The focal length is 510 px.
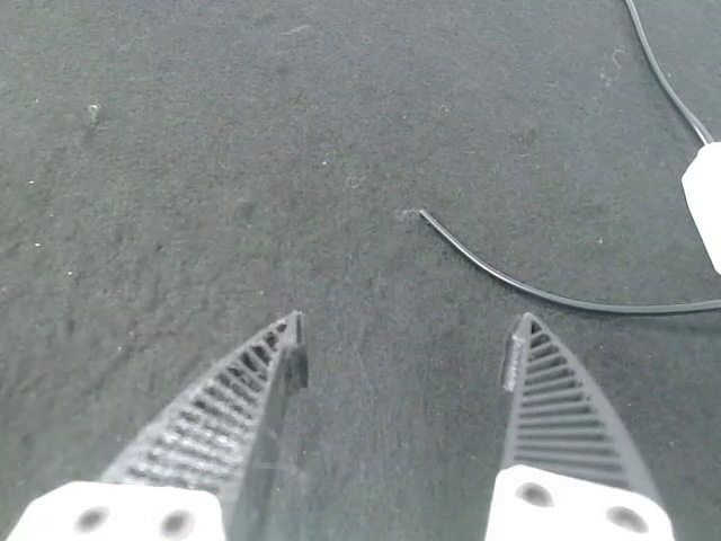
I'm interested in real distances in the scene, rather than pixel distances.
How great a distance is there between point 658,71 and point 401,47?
12.7 cm

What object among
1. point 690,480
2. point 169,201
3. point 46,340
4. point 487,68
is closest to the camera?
point 690,480

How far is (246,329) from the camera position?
0.666 ft

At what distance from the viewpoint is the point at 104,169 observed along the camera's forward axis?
25.2 cm

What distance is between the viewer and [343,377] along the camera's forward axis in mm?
190

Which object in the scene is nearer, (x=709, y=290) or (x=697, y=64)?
(x=709, y=290)

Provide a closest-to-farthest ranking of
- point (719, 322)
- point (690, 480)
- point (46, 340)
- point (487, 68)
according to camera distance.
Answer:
point (690, 480)
point (719, 322)
point (46, 340)
point (487, 68)

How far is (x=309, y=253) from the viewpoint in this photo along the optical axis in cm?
21.8

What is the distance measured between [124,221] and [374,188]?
11.5cm

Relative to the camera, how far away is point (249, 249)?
222mm

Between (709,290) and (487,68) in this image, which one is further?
(487,68)

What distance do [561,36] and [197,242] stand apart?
213 mm

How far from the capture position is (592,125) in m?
0.24

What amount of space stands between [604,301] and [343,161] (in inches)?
5.00

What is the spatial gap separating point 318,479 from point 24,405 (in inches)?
4.59

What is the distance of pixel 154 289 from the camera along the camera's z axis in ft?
0.71

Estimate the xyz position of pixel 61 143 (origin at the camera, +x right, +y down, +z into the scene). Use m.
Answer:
(-0.149, -0.061, 0.262)

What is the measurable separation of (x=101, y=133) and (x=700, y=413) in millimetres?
287

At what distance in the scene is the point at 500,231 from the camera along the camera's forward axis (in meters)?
0.21

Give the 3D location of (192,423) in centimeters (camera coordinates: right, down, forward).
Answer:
(-2.9, 2.9, 9.2)

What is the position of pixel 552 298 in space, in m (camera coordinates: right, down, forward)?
(0.076, 0.013, 0.197)

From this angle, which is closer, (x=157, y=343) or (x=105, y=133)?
(x=157, y=343)

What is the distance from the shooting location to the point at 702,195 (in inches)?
8.11
